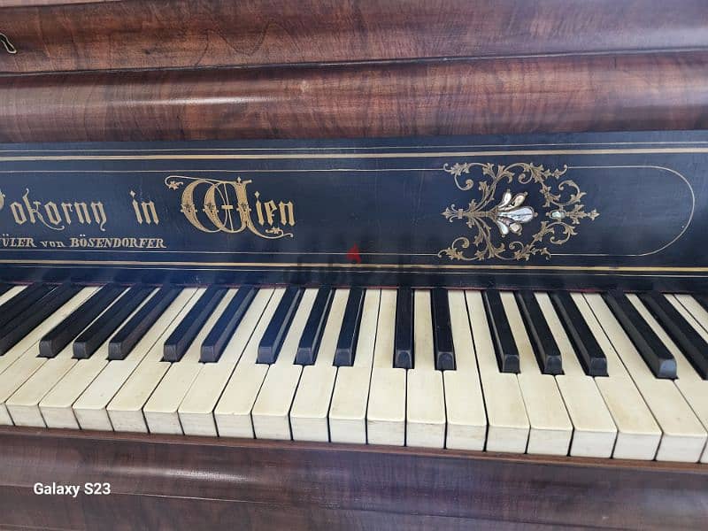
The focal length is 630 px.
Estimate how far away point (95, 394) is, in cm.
43.5
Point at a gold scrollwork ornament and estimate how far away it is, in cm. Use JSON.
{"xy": [513, 211], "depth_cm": 48.5}
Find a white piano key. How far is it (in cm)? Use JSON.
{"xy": [538, 392], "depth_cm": 40.9}
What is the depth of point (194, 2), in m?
0.431
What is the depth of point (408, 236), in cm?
50.5
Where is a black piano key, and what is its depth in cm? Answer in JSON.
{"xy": [642, 335], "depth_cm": 44.5}
